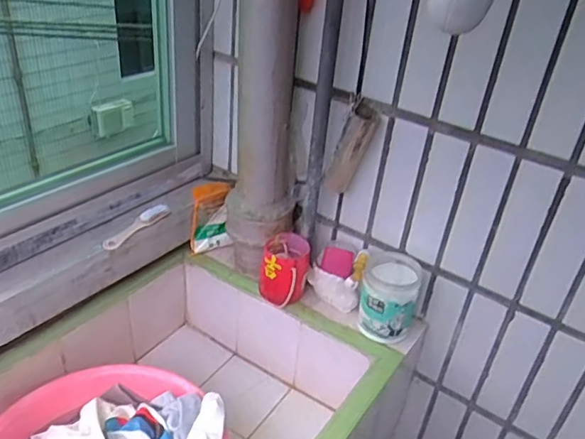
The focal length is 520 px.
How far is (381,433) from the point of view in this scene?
1.289 meters

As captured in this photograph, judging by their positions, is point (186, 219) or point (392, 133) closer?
point (392, 133)

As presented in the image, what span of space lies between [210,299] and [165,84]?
485mm

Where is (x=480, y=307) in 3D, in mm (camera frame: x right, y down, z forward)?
(358, 167, 995)

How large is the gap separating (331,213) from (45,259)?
55.1cm

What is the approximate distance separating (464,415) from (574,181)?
57.6 centimetres

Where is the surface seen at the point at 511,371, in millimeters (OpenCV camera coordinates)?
(425, 295, 1014)

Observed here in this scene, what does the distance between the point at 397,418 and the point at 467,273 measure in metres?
0.461

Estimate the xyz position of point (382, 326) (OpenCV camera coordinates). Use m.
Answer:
(0.168, 0.200, 0.978)

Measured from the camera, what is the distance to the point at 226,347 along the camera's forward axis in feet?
4.018

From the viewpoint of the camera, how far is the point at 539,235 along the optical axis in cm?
89.9

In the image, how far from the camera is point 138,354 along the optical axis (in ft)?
3.865

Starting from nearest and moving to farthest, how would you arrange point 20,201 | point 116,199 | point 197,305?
point 20,201
point 116,199
point 197,305

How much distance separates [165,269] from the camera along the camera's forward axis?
3.797ft

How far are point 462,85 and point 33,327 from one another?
0.837 metres

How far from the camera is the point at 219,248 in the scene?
3.958 feet

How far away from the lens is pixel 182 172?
1.199m

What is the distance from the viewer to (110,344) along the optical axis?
3.531 ft

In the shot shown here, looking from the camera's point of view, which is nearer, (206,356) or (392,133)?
(392,133)

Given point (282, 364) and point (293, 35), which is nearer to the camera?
point (293, 35)

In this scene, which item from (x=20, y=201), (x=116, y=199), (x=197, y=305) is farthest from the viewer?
(x=197, y=305)

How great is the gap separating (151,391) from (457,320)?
0.601m

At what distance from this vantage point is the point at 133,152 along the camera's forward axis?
44.95 inches
